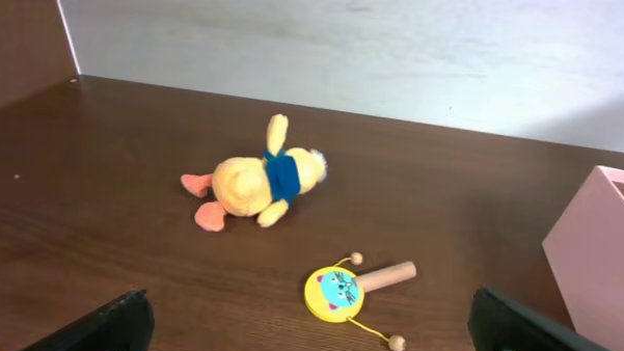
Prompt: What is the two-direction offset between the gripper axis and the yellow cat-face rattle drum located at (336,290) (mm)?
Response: 20 right and 129 down

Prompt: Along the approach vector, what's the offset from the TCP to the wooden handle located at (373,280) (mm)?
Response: 157

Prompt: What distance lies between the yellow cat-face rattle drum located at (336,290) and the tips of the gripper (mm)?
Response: 195

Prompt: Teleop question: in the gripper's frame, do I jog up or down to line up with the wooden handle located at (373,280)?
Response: down

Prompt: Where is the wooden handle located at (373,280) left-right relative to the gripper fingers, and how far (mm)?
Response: 52 right

